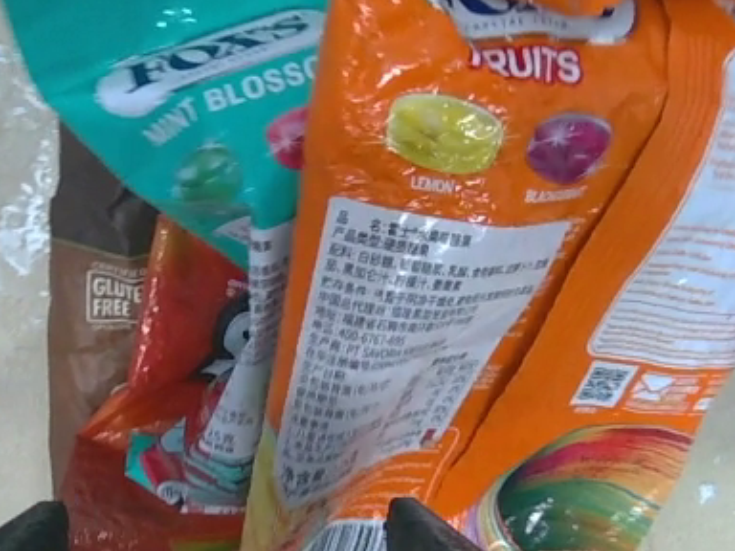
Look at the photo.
(1) If the arm is centered on the teal packet at (x=167, y=43) and needs to be centered on the orange packet at (x=571, y=467), does it move right or left in the camera view?
Solution: right
(2) In the camera image, which way does the gripper travel when it goes straight from the teal packet at (x=167, y=43) over to the orange packet at (x=571, y=467): left or right?
Solution: right
(3) If this image loads line by line from the top down, which of the orange packet at (x=571, y=467) or the teal packet at (x=167, y=43) appears on screen first?
Solution: the teal packet
(4) Pulled directly away from the camera, would the orange packet at (x=571, y=467) lead the way ahead of the teal packet at (x=167, y=43)?
Solution: yes
